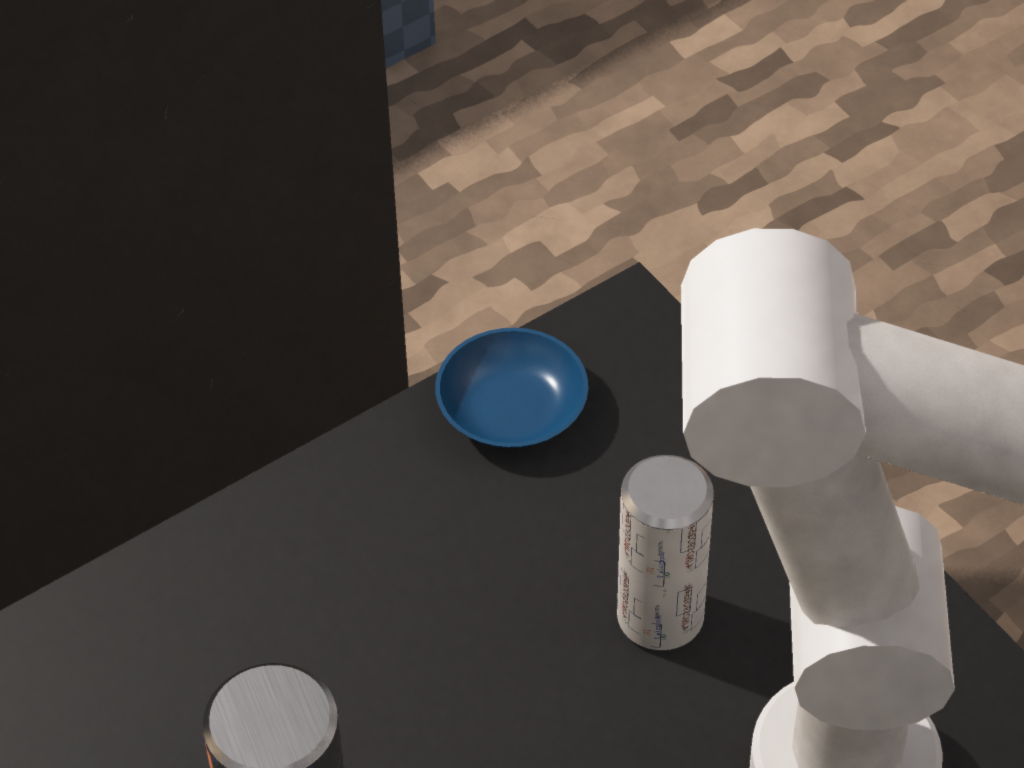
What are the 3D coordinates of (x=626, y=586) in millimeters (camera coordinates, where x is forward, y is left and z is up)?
(1528, -68, -120)

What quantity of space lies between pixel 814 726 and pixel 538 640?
0.212m

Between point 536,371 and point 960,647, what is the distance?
334 millimetres

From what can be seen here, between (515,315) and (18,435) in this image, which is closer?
(18,435)

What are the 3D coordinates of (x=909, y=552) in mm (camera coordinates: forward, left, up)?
(1335, -206, -87)

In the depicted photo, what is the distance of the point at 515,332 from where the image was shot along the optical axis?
5.567 ft

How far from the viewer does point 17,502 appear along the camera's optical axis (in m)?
2.099

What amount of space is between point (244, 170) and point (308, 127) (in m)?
0.061

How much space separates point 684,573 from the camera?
1501 millimetres

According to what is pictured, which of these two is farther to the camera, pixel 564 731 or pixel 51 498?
pixel 51 498

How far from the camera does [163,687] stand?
155.4cm

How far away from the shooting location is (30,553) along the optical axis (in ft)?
7.067

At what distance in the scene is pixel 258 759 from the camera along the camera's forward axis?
1.395m

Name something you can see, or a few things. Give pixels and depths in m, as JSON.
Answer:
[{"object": "can", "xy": [664, 551], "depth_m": 1.480}]

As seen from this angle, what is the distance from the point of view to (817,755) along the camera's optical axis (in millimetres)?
1442

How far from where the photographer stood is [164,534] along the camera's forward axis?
63.98 inches

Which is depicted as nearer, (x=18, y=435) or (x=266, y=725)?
(x=266, y=725)

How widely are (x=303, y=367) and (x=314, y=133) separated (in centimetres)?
26.7
